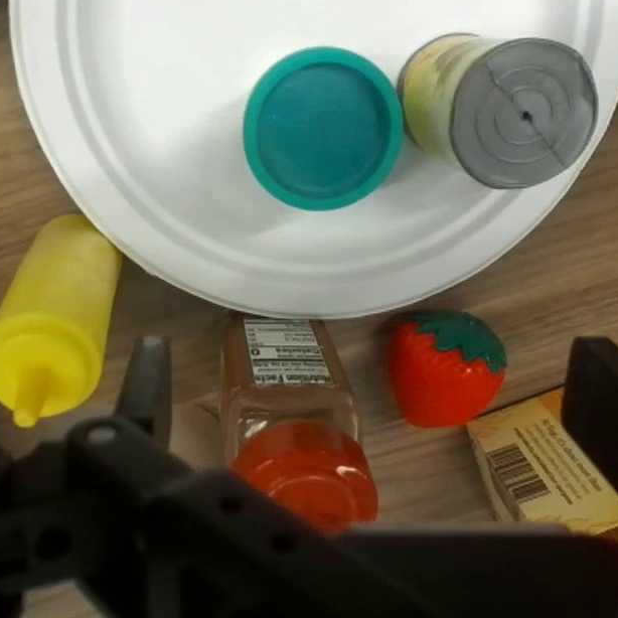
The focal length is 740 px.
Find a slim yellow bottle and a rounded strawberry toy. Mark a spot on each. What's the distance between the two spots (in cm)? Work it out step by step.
Slim yellow bottle: pixel (56, 317), depth ~ 21.1 cm
Rounded strawberry toy: pixel (446, 375), depth ~ 28.1 cm
Gap in the image plane ~ 13.5 cm
Depth gap = 28.1 - 21.1 = 7.0 cm
Straight-line distance = sqrt(gap in the image plane**2 + depth gap**2) = sqrt(13.5**2 + 7.0**2) = 15.2 cm
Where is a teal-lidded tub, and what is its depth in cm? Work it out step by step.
Location: (325, 127)
Edges: (323, 47), (323, 210)
Size in pixels = 210 - 47 = 163 px
True size ~ 5.0 cm
Distance from the camera = focal length * true size / size in pixels = 740 * 5.0 / 163 = 22.7 cm
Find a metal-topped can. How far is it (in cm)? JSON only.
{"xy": [524, 112], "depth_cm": 22.0}
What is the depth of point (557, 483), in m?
0.28
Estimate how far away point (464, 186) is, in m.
0.29
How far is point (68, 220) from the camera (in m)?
0.28
